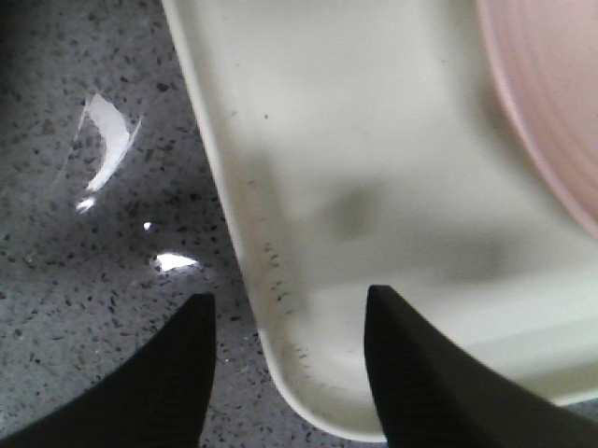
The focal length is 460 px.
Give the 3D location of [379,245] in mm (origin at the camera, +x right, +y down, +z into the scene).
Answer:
(29, 14, 148)

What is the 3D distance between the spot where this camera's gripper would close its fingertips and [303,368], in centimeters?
4.0

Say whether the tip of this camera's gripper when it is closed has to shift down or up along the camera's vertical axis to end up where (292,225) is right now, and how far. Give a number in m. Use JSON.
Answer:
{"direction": "up", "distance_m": 0.023}

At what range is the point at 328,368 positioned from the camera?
0.15 m

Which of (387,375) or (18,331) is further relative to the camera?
(18,331)

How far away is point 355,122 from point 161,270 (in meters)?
0.08

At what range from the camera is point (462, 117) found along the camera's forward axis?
5.44 inches

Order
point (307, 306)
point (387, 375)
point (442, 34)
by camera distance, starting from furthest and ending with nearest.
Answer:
point (307, 306) > point (442, 34) > point (387, 375)

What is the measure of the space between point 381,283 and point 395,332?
5.6cm

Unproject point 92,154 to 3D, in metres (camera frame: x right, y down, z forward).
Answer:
(-0.060, -0.014, 0.139)

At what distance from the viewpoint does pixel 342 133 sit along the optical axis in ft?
0.46

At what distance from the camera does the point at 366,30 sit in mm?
131

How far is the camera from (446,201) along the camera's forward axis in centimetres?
14.5

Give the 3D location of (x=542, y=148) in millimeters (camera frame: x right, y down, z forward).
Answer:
(67, -14, 123)

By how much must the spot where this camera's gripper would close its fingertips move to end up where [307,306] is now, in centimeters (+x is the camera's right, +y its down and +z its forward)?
(0.6, 0.5, 3.2)

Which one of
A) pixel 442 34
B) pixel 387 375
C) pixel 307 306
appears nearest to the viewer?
pixel 387 375

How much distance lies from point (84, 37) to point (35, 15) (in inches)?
0.57

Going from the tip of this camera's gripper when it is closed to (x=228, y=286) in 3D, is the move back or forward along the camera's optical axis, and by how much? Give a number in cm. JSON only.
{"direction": "forward", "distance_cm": 2.8}

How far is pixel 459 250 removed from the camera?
149 millimetres

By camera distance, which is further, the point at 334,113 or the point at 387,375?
the point at 334,113

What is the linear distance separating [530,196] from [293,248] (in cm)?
7.5

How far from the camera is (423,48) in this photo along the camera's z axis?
0.13 meters

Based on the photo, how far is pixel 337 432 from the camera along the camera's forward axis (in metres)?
0.14

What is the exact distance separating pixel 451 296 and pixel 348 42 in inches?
3.43

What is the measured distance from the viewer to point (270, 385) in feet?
0.52

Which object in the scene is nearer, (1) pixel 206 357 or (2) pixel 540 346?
(1) pixel 206 357

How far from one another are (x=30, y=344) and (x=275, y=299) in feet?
0.28
